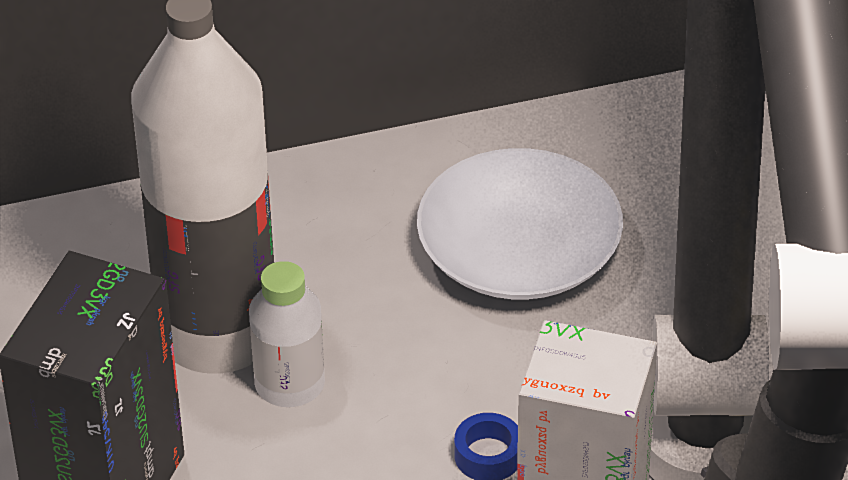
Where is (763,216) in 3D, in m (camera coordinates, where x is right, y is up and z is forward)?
(0.254, 0.018, 2.313)

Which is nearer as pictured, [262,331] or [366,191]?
[262,331]

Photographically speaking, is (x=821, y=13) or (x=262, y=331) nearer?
(x=821, y=13)

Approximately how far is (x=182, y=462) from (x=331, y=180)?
0.967ft

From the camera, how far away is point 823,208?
65.16 inches

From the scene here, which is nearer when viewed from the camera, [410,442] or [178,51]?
[178,51]

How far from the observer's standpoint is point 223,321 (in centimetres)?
217.2

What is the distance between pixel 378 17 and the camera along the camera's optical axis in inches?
90.57

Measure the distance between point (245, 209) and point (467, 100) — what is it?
13.04 inches

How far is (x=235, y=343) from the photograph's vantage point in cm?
219.2

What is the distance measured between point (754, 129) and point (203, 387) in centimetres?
47.5

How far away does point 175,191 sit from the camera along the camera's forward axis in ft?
6.832

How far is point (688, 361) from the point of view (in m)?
2.054

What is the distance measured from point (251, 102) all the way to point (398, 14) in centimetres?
27.4

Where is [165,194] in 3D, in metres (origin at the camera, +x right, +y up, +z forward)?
(-0.175, 0.031, 2.089)

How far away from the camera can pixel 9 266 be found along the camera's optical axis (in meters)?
2.287

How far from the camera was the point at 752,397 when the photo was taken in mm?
2061
